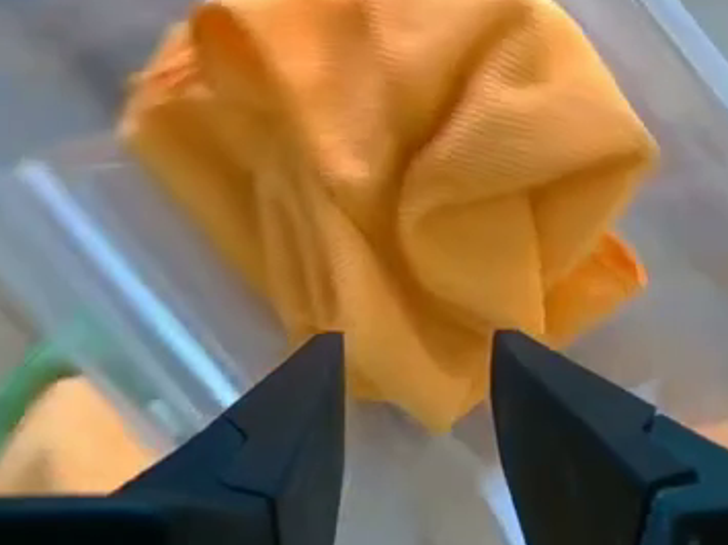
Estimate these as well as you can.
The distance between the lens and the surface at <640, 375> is 31 centimetres.
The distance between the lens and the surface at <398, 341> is 25 centimetres.
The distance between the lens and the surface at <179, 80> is 23 centimetres.
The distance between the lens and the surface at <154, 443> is 27 centimetres.
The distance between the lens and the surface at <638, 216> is 31 centimetres.
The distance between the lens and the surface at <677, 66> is 30 centimetres.
